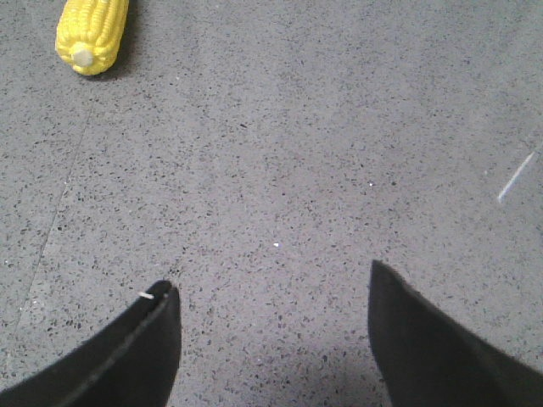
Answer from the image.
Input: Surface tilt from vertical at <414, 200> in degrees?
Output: 90°
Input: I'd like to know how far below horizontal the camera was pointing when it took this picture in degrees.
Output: 56°
